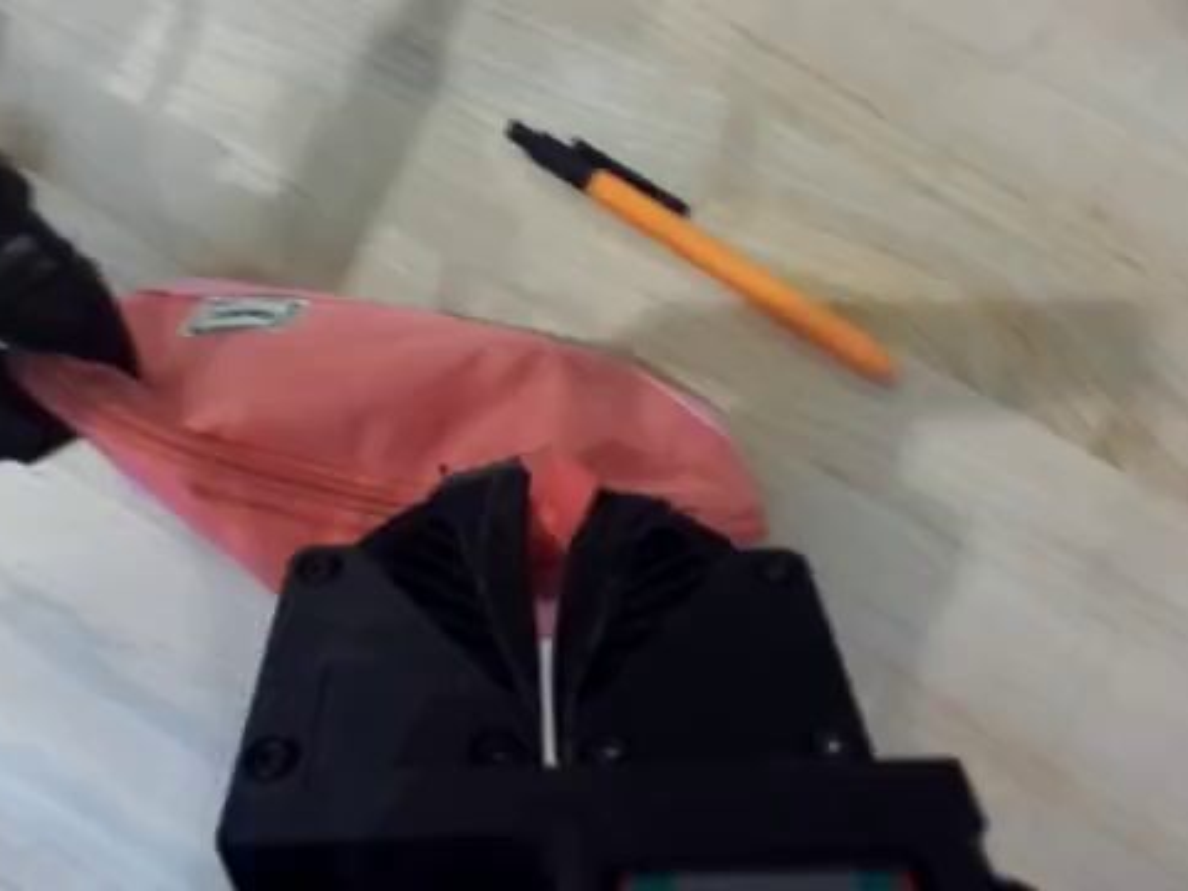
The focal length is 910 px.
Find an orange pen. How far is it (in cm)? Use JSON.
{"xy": [627, 196], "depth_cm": 29.1}
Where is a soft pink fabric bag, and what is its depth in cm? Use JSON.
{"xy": [315, 399], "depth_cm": 23.5}
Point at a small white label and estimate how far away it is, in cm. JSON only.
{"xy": [226, 313], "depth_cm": 24.9}
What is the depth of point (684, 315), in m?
0.300
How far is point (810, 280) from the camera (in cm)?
29.4
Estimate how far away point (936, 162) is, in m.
0.287
